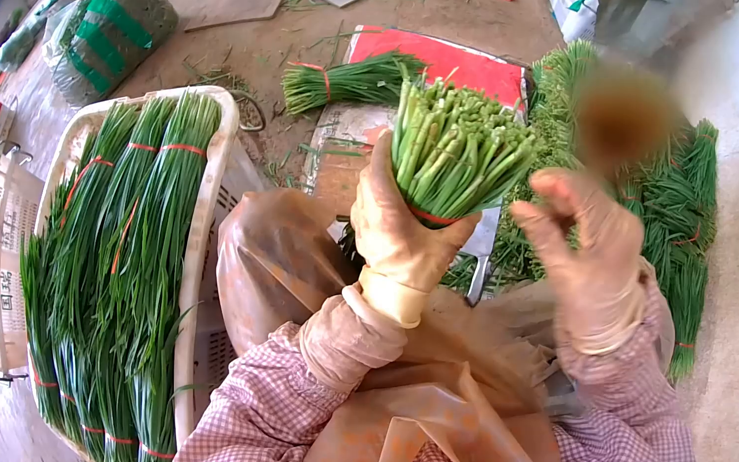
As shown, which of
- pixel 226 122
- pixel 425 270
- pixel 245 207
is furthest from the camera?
pixel 226 122

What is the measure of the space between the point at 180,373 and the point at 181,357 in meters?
0.024

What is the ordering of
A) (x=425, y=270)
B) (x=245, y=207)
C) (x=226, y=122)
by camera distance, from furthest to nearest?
1. (x=226, y=122)
2. (x=245, y=207)
3. (x=425, y=270)

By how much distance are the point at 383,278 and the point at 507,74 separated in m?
0.905

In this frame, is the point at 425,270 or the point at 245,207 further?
the point at 245,207

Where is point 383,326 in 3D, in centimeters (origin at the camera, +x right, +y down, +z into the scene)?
(1.2, 7.9, 24.5)

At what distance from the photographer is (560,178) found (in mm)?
151

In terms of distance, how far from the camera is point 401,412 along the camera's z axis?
0.266 m

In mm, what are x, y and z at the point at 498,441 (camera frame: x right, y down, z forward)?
(95, 157, 171)

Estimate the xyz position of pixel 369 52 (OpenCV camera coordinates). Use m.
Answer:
(-0.008, -0.551, 0.818)

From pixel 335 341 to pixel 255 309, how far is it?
0.338ft

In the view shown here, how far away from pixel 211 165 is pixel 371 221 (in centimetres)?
25.3

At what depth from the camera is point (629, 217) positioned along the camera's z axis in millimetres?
136

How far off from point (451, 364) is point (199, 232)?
1.113 feet

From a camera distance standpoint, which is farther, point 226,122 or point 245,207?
point 226,122

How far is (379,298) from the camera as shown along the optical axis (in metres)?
0.255

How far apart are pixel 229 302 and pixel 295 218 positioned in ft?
0.395

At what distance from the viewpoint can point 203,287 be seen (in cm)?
39.7

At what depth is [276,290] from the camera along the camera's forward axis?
285mm

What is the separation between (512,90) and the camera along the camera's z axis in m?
0.802

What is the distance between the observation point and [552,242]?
0.168 metres

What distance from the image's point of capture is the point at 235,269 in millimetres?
287
